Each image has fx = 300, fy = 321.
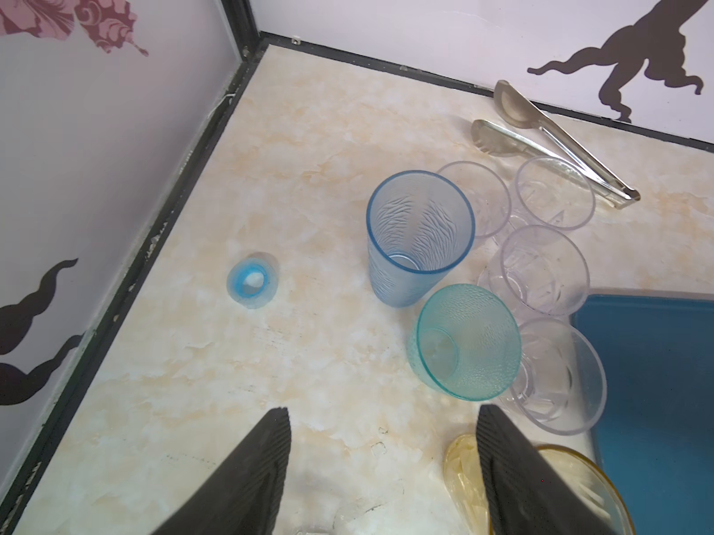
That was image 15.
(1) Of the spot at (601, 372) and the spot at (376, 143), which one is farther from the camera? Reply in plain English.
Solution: The spot at (376, 143) is deeper.
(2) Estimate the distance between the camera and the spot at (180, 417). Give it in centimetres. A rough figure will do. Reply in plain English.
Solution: 31 centimetres, roughly.
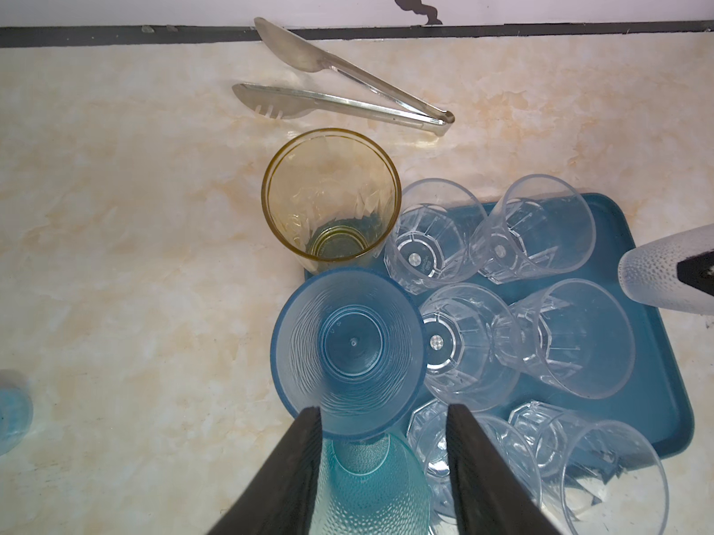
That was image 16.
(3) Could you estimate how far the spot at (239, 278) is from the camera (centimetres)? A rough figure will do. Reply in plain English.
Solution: Approximately 31 centimetres.
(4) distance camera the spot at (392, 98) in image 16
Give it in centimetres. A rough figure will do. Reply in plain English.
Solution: About 34 centimetres.
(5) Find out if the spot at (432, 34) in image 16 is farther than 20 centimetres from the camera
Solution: yes
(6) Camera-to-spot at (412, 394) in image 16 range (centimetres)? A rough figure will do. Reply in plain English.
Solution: Maybe 16 centimetres.
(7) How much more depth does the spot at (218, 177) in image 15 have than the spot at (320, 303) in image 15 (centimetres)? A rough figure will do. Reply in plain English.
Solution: By about 5 centimetres.
